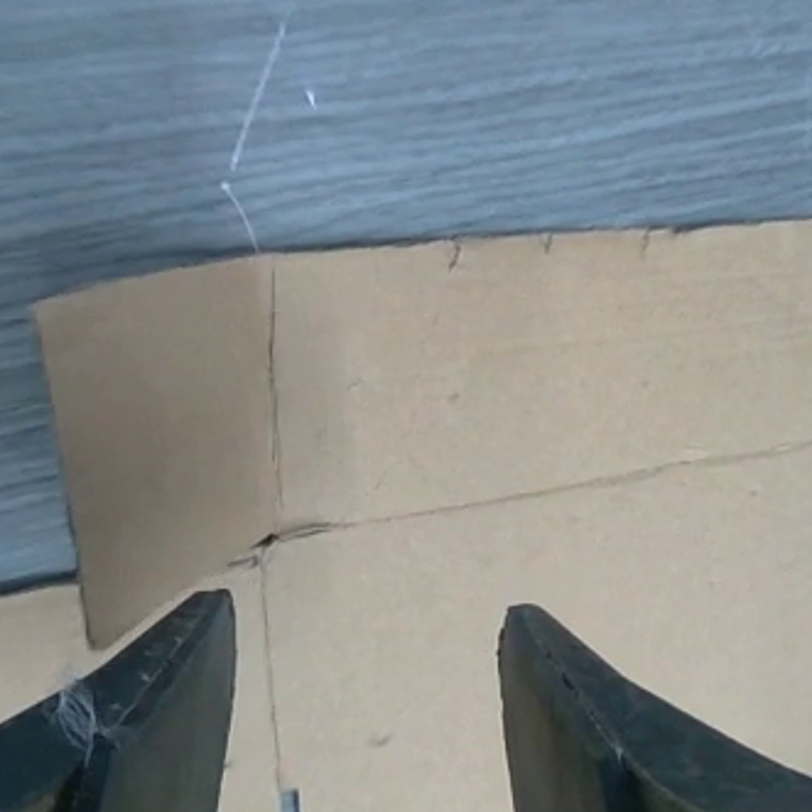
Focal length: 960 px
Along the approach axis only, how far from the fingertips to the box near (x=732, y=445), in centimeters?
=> Looks like 8.7 cm.
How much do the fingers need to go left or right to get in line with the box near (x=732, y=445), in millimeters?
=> It comes to 96 mm to the right.
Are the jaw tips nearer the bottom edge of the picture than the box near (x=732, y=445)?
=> Yes.
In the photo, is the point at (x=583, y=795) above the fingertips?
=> No.
